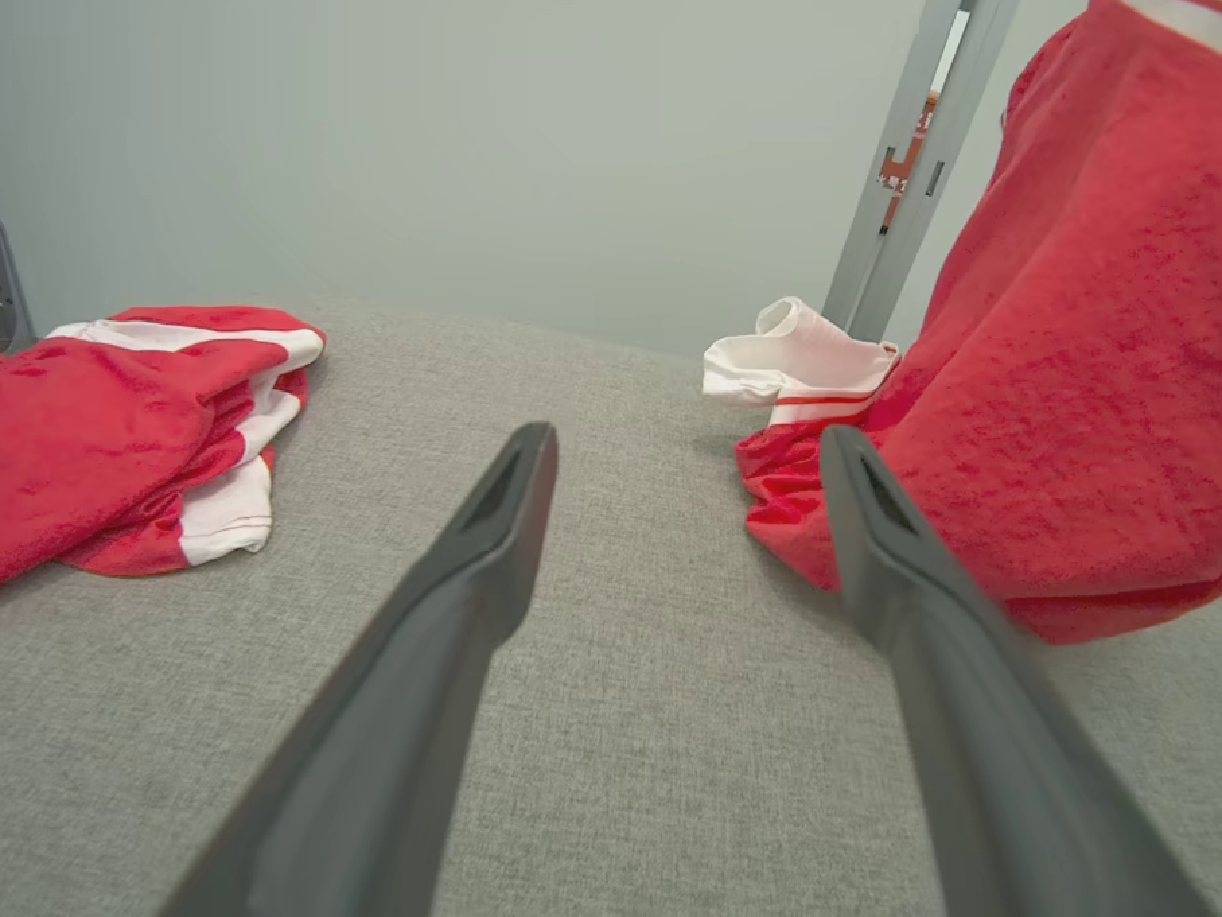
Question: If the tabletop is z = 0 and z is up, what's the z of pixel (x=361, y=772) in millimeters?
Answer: 136 millimeters.

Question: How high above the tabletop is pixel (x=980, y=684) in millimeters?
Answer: 147 millimeters.

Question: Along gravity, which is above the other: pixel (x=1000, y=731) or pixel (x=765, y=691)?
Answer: Pixel (x=1000, y=731).

